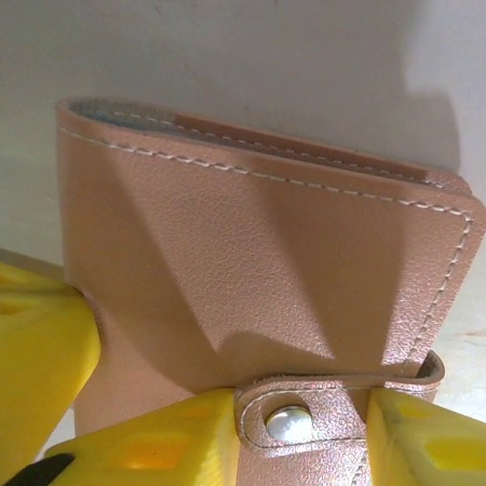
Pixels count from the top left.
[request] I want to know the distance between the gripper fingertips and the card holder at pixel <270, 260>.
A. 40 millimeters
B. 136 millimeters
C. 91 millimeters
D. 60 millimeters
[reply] A
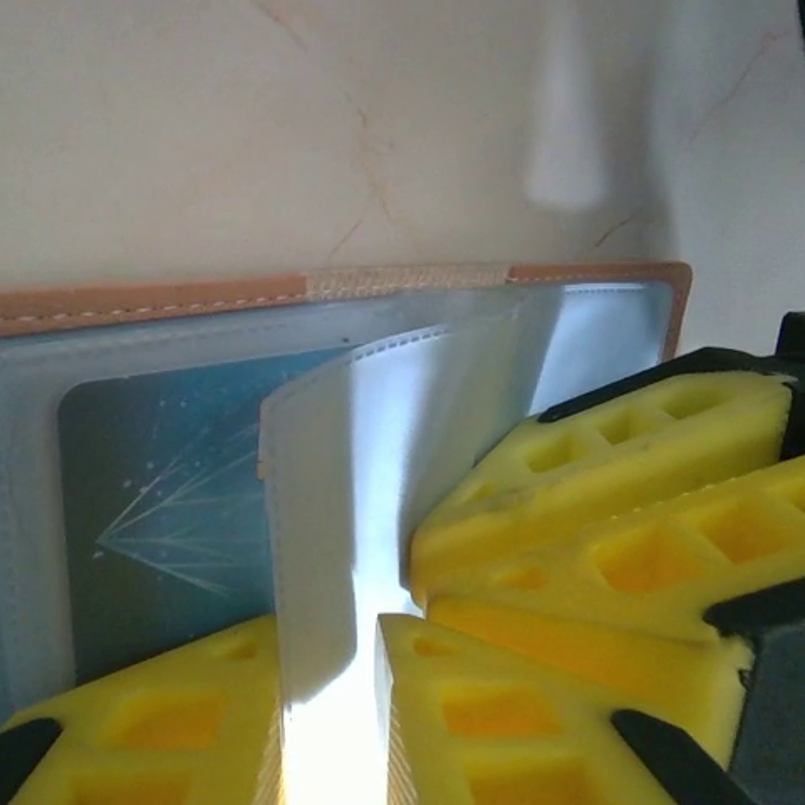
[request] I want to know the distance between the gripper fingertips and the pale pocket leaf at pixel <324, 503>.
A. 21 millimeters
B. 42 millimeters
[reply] A
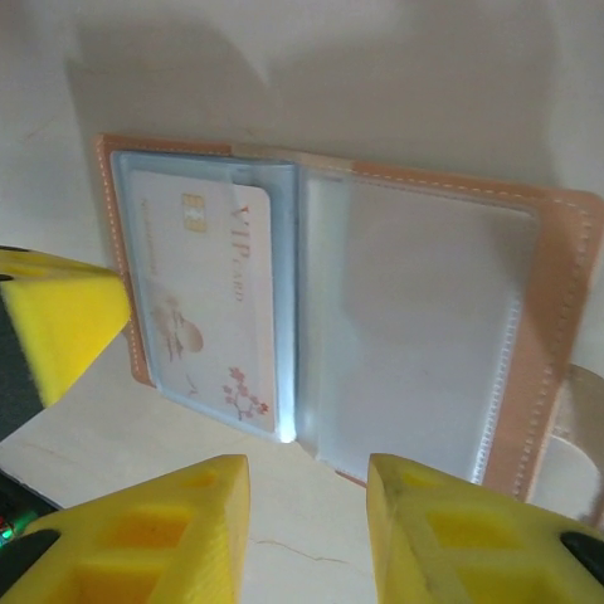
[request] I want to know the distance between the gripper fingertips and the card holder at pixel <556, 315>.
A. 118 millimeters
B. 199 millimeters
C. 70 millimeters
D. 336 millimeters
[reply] C
